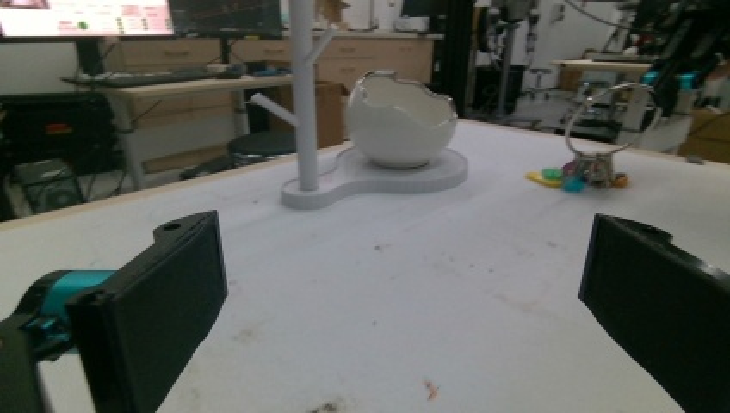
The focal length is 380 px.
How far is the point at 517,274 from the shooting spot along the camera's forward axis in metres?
0.275

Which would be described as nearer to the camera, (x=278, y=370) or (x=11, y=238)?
(x=278, y=370)

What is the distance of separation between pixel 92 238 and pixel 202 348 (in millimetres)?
192

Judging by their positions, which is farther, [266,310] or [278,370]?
[266,310]

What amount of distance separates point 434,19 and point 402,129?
10.370 feet

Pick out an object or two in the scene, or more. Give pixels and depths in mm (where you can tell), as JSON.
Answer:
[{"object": "tags", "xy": [575, 181], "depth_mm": 427}, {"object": "ring", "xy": [613, 121]}]

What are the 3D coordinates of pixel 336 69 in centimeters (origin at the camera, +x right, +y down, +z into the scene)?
(-21.8, -104.1, 283.7)

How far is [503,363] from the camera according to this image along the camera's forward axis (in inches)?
7.91

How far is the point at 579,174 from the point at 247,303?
0.393 metres

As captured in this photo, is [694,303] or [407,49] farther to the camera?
[407,49]

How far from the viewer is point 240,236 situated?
32.8cm

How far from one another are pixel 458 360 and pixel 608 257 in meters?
0.138

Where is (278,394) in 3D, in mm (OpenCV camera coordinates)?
(-43, 93, 183)

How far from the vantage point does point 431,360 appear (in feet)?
0.667

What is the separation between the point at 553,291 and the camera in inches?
10.13

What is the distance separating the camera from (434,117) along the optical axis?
486 mm

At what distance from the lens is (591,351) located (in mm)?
209

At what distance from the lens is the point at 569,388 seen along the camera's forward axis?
18.7cm
